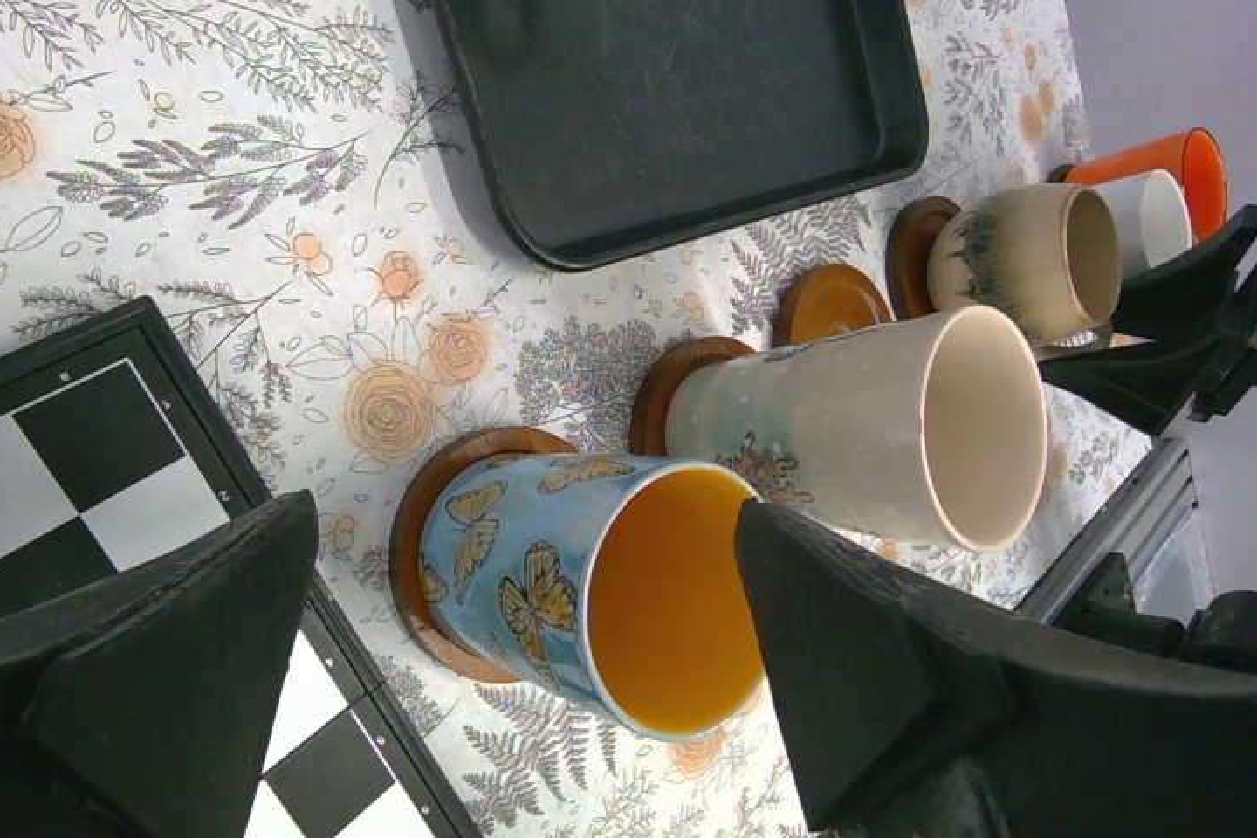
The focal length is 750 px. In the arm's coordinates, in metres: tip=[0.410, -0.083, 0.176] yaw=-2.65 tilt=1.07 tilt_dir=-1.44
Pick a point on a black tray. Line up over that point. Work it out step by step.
Black tray: at (681, 117)
Spot straight below the gripper: (304, 507)
Error right in the image ≈ 0.190 m
Error up in the image ≈ 0.205 m
Image right, in the arm's axes = (cos(yaw), sin(yaw)) = (cos(-2.65), sin(-2.65)) = (-0.882, -0.472)
Image up, in the arm's axes = (-sin(yaw), cos(yaw)) = (0.472, -0.882)
Move = error right × image right + error up × image up = 0.190 × (-0.882, -0.472) + 0.205 × (0.472, -0.882) = (-0.071, -0.270) m
Goal = tip + move = (0.410, -0.083) + (-0.071, -0.270) = (0.339, -0.353) m
Distance to move = √((-0.071)² + (-0.270)²) = 0.279 m
Already lined up (within 0.02 m)? 0.279 ≥ 0.02, so no
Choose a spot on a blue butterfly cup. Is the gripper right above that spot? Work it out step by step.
Blue butterfly cup: at (583, 592)
Spot straight below the gripper: (304, 507)
Error right in the image ≈ 0.043 m
Error up in the image ≈ -0.022 m
Image right, in the arm's axes = (cos(yaw), sin(yaw)) = (cos(-2.65), sin(-2.65)) = (-0.882, -0.472)
Image up, in the arm's axes = (-sin(yaw), cos(yaw)) = (0.472, -0.882)
Move = error right × image right + error up × image up = 0.043 × (-0.882, -0.472) + (-0.022) × (0.472, -0.882) = (-0.048, -0.001) m
Goal = tip + move = (0.410, -0.083) + (-0.048, -0.001) = (0.362, -0.084) m
Distance to move = √((-0.048)² + (-0.001)²) = 0.048 m
Lined up (within 0.02 m)? 0.048 ≥ 0.02, so no
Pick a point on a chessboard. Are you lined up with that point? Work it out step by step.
Chessboard: at (60, 463)
Spot straight below the gripper: (304, 507)
Error right in the image ≈ -0.080 m
Error up in the image ≈ 0.014 m
Image right, in the arm's axes = (cos(yaw), sin(yaw)) = (cos(-2.65), sin(-2.65)) = (-0.882, -0.472)
Image up, in the arm's axes = (-sin(yaw), cos(yaw)) = (0.472, -0.882)
Move = error right × image right + error up × image up = -0.080 × (-0.882, -0.472) + 0.014 × (0.472, -0.882) = (0.077, 0.025) m
Goal = tip + move = (0.410, -0.083) + (0.077, 0.025) = (0.487, -0.058) m
Distance to move = √(0.077² + 0.025²) = 0.081 m
Lined up (within 0.02 m)? 0.081 ≥ 0.02, so no
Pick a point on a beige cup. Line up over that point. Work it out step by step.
Beige cup: at (1027, 252)
Spot straight below the gripper: (304, 507)
Error right in the image ≈ 0.390 m
Error up in the image ≈ 0.146 m
Image right, in the arm's axes = (cos(yaw), sin(yaw)) = (cos(-2.65), sin(-2.65)) = (-0.882, -0.472)
Image up, in the arm's axes = (-sin(yaw), cos(yaw)) = (0.472, -0.882)
Move = error right × image right + error up × image up = 0.390 × (-0.882, -0.472) + 0.146 × (0.472, -0.882) = (-0.275, -0.313) m
Goal = tip + move = (0.410, -0.083) + (-0.275, -0.313) = (0.135, -0.396) m
Distance to move = √((-0.275)² + (-0.313)²) = 0.417 m
Already lined up (within 0.02 m)? 0.417 ≥ 0.02, so no
